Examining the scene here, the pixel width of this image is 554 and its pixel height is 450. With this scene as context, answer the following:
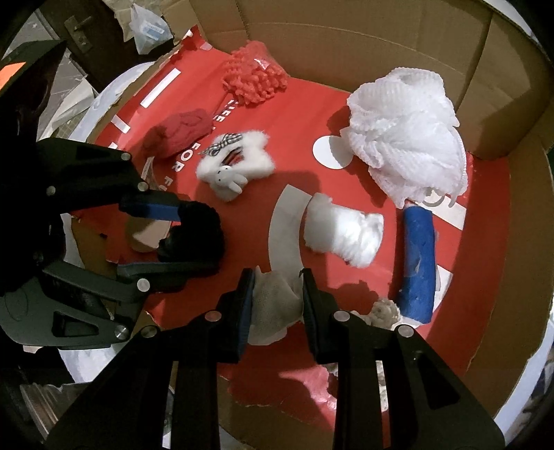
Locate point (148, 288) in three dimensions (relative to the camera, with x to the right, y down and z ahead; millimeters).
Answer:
(-63, 33, 89)

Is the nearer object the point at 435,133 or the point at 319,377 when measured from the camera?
the point at 435,133

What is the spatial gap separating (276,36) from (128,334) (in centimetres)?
25.1

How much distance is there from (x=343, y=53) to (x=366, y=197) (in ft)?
0.414

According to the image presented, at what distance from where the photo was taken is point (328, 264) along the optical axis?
0.126 m

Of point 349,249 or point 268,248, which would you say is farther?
point 268,248

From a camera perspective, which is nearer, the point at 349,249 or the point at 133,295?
the point at 133,295

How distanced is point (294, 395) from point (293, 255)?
0.092 metres

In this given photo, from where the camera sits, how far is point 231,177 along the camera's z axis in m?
0.136

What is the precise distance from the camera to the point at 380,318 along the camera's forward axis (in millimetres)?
84

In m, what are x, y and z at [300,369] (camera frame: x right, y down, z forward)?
(0.016, 0.090, 0.106)

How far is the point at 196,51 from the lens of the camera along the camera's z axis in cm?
18.1

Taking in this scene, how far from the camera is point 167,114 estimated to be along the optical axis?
18.1 centimetres

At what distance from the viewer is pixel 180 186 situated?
0.167 metres

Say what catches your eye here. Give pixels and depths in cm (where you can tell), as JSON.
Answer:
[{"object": "white mesh sponge", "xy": [405, 138]}, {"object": "red liner", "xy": [312, 166], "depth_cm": 15.0}, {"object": "cotton wad", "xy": [346, 232], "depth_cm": 11.1}]

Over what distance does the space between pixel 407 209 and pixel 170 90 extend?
0.248 metres

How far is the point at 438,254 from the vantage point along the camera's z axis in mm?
114

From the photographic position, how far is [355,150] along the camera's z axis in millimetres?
118
